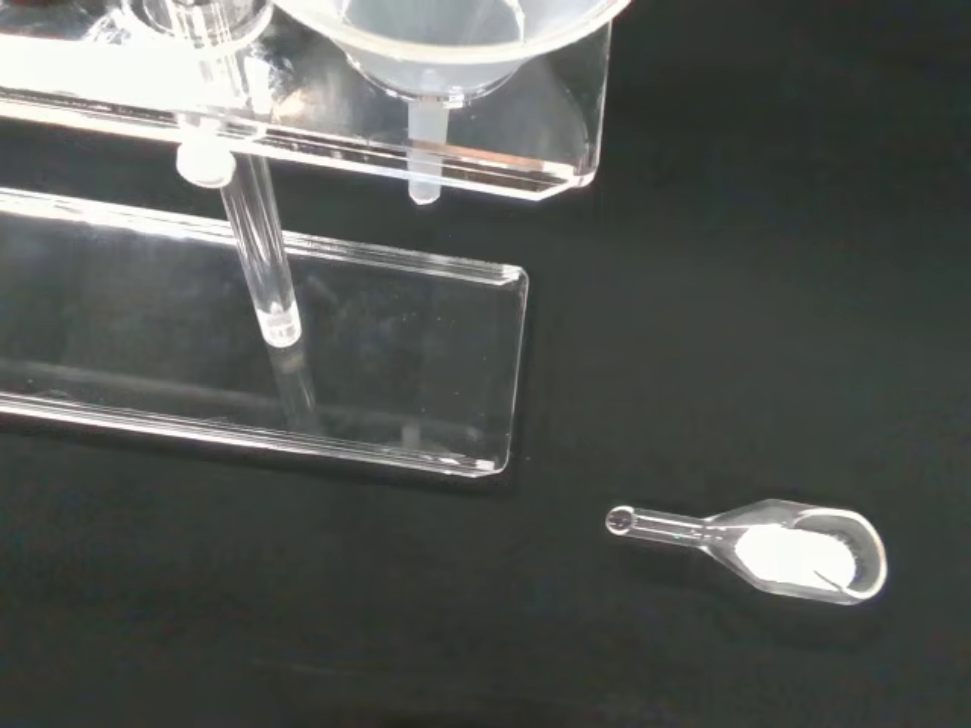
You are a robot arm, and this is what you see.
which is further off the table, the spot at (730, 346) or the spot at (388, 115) The spot at (388, 115).
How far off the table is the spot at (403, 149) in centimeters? Approximately 18.0 cm.
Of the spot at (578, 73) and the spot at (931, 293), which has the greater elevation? The spot at (578, 73).
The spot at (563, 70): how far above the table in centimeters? Approximately 18.5 cm.
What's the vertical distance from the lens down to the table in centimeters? Approximately 35.4 cm.
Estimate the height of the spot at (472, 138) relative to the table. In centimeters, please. Approximately 18.2 cm.
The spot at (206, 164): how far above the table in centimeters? Approximately 15.4 cm.
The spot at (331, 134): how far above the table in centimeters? Approximately 18.0 cm.
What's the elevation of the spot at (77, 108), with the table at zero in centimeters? Approximately 18.0 cm.
